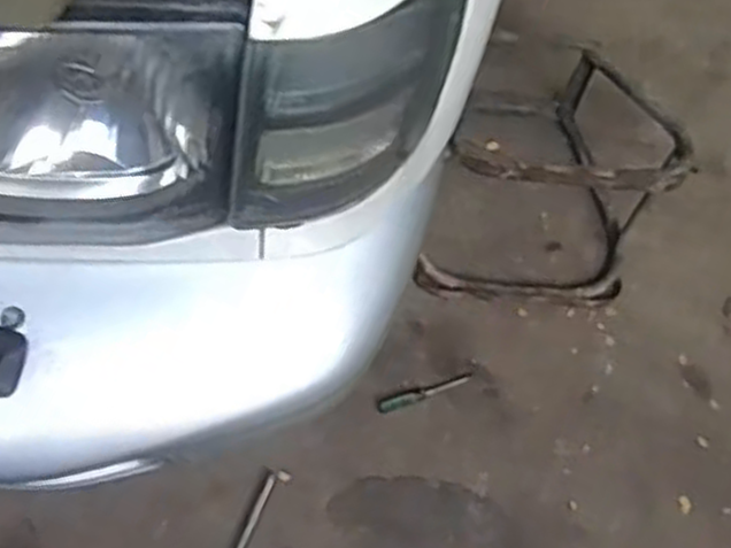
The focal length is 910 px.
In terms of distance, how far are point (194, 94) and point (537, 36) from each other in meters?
1.24

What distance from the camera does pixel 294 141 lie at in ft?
2.02

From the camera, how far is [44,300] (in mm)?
705

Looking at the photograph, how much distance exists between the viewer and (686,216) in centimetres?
166.3

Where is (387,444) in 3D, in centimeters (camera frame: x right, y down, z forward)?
(3.1, 26.1, 140.7)

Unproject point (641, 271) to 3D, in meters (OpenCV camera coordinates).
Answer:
(0.464, -0.004, 1.604)

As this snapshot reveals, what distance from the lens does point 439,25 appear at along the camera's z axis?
0.63 meters

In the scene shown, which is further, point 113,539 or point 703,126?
point 703,126

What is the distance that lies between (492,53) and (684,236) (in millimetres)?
461

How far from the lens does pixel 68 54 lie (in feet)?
2.02

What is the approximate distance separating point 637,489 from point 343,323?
2.758 ft

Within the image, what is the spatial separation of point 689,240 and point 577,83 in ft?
1.10

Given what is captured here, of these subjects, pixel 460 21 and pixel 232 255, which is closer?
pixel 460 21

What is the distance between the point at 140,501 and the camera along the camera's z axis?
1.28 metres

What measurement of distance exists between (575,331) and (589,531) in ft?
1.04

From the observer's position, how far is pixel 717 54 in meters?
1.80

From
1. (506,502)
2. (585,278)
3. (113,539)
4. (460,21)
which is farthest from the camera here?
(585,278)

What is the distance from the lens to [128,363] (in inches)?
29.88

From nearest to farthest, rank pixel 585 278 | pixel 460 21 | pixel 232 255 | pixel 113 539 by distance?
pixel 460 21 < pixel 232 255 < pixel 113 539 < pixel 585 278

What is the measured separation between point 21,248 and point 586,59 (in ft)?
3.70

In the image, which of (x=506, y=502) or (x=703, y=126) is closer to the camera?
(x=506, y=502)

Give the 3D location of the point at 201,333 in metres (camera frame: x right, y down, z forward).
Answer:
(-0.140, 0.051, 0.763)

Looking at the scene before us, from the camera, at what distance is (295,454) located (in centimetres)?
136.3
